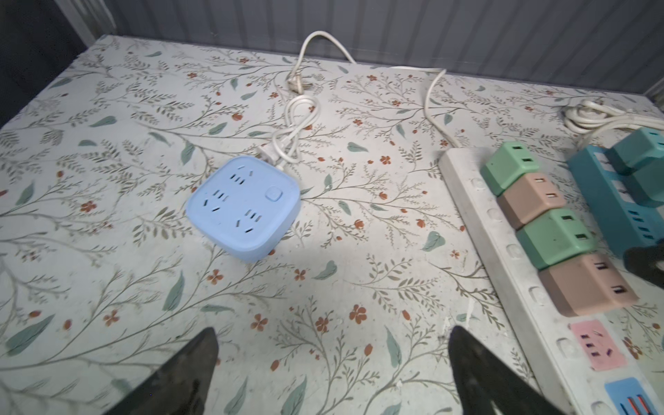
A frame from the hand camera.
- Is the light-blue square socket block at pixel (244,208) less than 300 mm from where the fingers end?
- yep
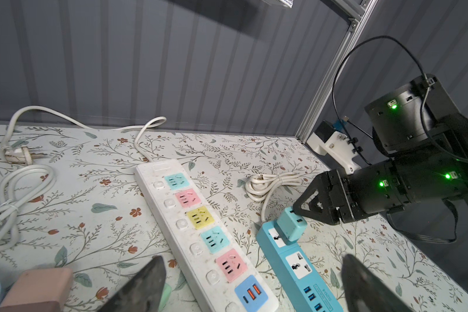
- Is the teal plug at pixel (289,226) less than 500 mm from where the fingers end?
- yep
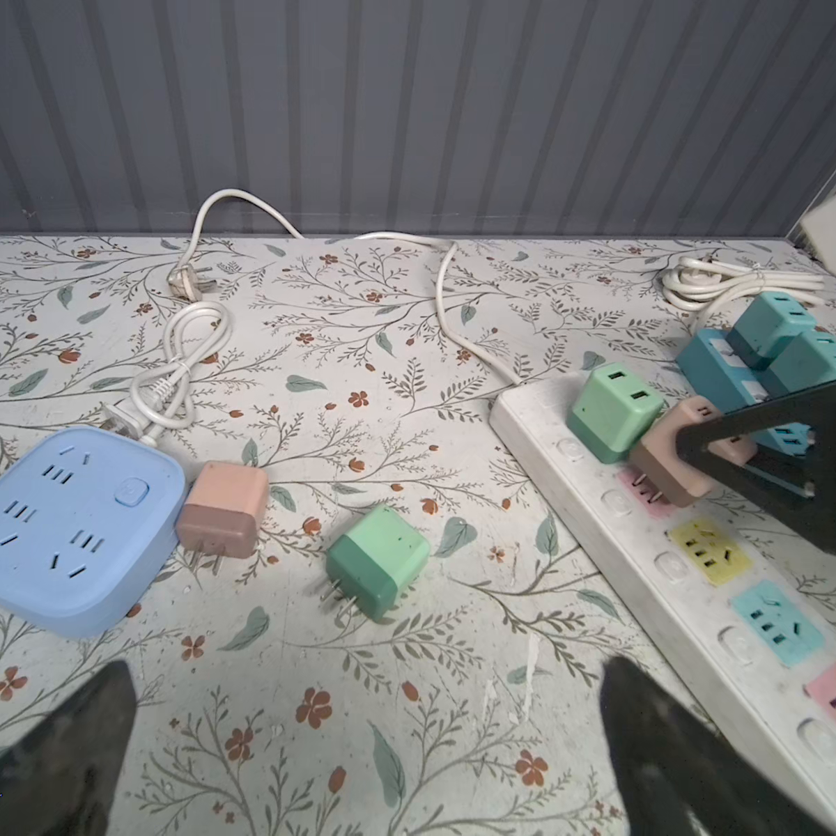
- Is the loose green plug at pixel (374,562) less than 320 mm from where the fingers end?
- yep
